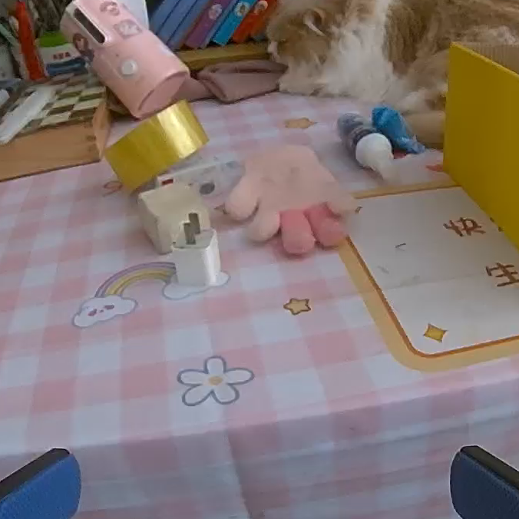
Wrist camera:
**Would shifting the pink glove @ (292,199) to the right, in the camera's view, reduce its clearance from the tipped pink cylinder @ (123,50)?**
no

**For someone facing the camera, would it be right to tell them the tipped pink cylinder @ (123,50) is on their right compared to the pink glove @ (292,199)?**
yes

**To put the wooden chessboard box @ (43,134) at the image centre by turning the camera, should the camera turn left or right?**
left

